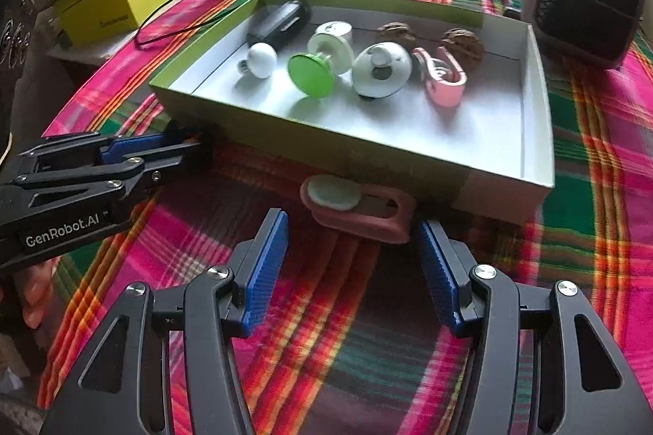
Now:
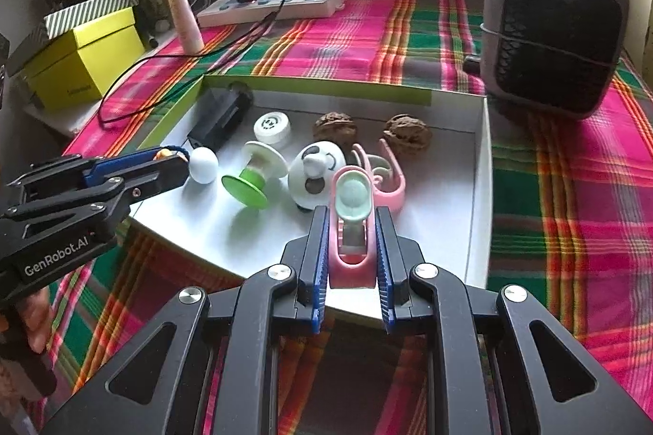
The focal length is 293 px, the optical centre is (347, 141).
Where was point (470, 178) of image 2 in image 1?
[517, 91]
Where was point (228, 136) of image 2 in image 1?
[286, 43]
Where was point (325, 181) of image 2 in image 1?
[392, 69]
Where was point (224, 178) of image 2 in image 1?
[293, 59]
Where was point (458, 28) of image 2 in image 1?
out of view
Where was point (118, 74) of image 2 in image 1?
[157, 7]
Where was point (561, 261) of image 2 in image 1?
[601, 170]
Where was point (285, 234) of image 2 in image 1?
[348, 116]
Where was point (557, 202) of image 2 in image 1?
[592, 124]
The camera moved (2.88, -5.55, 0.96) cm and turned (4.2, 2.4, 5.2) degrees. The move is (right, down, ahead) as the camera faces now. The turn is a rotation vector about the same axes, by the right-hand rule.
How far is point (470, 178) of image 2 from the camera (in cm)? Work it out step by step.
In image 1: (517, 91)
Lens distortion: too large to triangulate
Estimated depth ≈ 17.4 cm
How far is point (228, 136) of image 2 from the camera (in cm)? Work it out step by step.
In image 1: (286, 43)
Lens distortion: too large to triangulate
Estimated depth ≈ 22.8 cm
